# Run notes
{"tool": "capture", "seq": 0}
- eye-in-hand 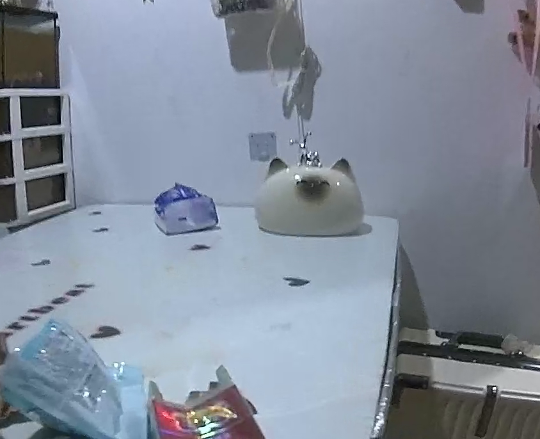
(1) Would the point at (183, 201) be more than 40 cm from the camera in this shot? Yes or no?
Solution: Yes.
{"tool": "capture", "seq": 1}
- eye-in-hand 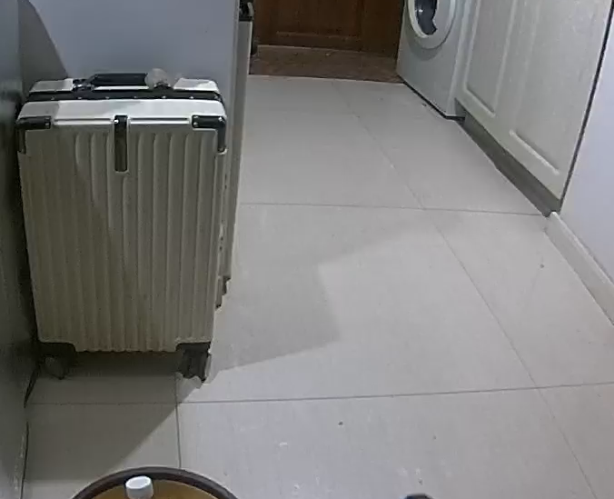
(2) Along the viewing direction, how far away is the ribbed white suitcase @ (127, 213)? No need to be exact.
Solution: 112 cm.
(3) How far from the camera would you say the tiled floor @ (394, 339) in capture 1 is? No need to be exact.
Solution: 153 cm.
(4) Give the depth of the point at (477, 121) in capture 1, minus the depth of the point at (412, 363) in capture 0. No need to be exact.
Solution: 182 cm.
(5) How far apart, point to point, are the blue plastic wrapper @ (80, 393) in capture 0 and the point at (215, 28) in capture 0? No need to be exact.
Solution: 86 cm.
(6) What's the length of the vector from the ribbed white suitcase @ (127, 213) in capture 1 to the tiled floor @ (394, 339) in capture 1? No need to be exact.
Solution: 70 cm.
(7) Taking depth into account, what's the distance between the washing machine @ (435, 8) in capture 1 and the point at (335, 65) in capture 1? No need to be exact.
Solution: 65 cm.
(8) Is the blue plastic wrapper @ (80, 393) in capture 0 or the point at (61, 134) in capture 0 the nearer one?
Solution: The blue plastic wrapper @ (80, 393) in capture 0.
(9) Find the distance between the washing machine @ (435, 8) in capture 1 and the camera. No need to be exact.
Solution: 282 cm.
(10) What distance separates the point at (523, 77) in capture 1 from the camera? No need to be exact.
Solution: 223 cm.
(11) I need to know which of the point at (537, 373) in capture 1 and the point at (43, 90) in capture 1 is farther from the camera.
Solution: The point at (537, 373) in capture 1.
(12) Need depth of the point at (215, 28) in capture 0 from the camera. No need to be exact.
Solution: 94 cm.
